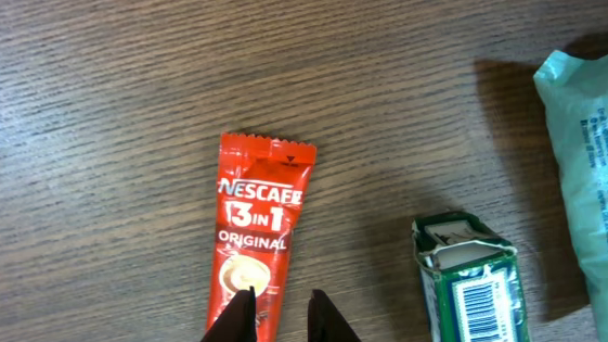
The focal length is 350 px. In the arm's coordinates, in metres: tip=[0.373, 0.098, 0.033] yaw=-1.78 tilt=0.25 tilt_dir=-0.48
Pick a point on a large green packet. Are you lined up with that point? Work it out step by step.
Large green packet: at (584, 87)
Going straight down, the gripper lands at: (275, 255)
Offset right in the picture ≈ 0.097 m
Offset up in the picture ≈ 0.060 m
Picture right, in the arm's axes = (cos(yaw), sin(yaw)) = (cos(-1.78), sin(-1.78)) = (-0.208, -0.978)
Picture up, in the arm's axes = (-sin(yaw), cos(yaw)) = (0.978, -0.208)
Move = offset right × picture right + offset up × picture up = 0.097 × (-0.208, -0.978) + 0.060 × (0.978, -0.208) = (0.039, -0.107) m
Goal = tip + move = (0.373, 0.098) + (0.039, -0.107) = (0.412, -0.009) m
Length of the move = √(0.039² + (-0.107)²) = 0.114 m
Lined up (within 0.02 m)? 0.114 ≥ 0.02, so no
